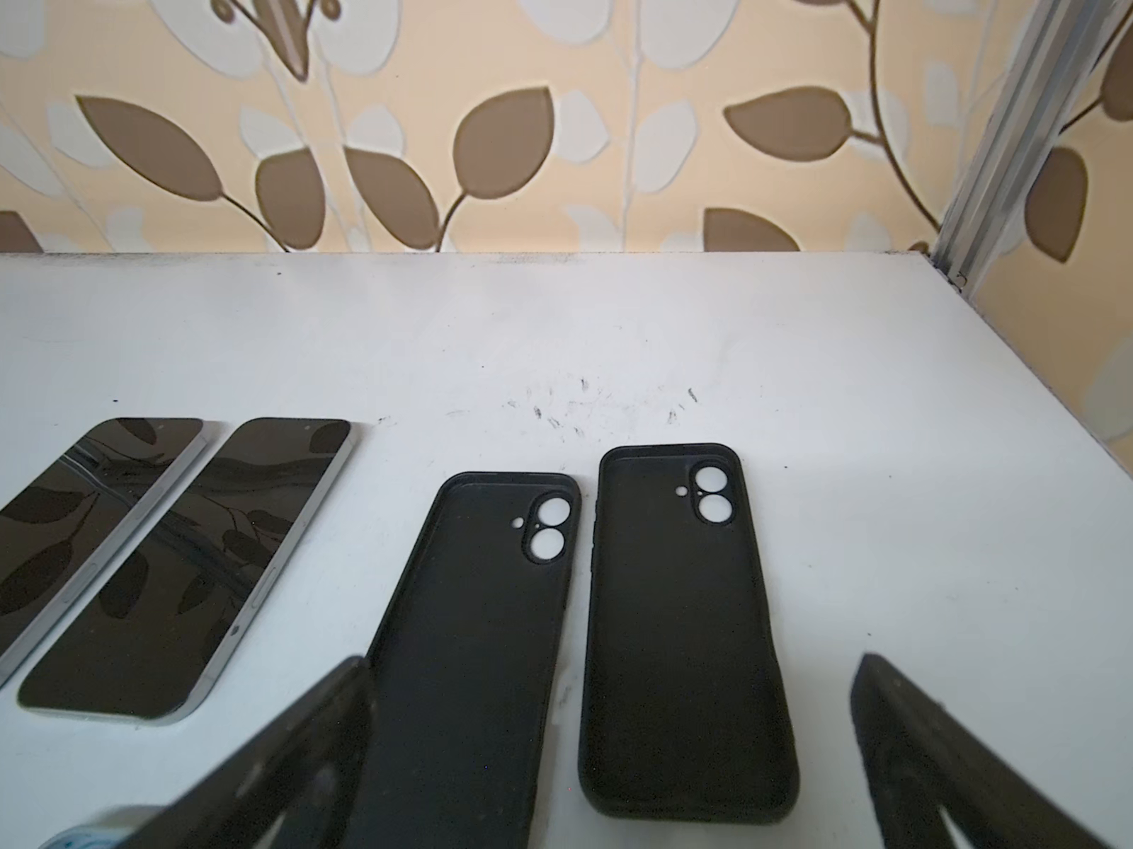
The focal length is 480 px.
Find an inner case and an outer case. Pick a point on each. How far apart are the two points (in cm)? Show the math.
Inner case: at (475, 625), depth ≈ 19.8 cm
Outer case: at (680, 625), depth ≈ 19.4 cm
Difference across the image ≈ 8.5 cm
Depth difference = 19.8 − 19.4 = 0.4 cm
Distance = √(difference across the image² + depth difference²) = √(8.5² + 0.4²) = 8.5 cm
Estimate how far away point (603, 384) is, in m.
0.315
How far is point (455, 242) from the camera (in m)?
0.493
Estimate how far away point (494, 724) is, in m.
0.172
